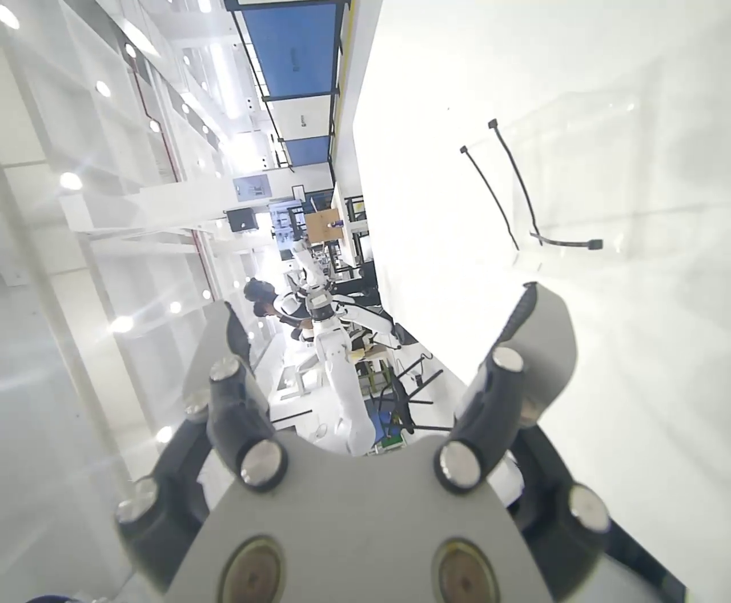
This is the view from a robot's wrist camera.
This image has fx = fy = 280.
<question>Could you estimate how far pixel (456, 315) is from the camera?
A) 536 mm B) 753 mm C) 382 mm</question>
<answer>C</answer>
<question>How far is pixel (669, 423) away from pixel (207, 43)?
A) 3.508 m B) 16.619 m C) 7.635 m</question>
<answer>C</answer>
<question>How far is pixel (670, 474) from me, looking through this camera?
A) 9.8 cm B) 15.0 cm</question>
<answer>B</answer>
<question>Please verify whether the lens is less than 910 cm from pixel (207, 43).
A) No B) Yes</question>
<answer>B</answer>
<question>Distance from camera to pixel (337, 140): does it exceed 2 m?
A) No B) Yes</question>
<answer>B</answer>
